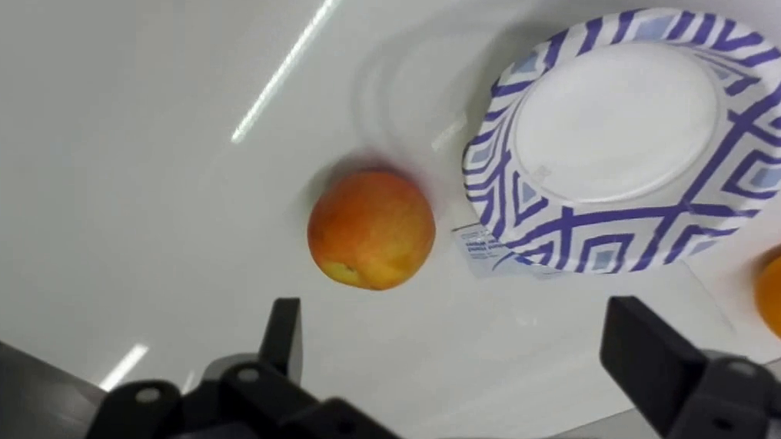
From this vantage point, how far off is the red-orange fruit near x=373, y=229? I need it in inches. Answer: 13.2 in
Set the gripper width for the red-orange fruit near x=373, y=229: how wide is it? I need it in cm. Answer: 7.9 cm
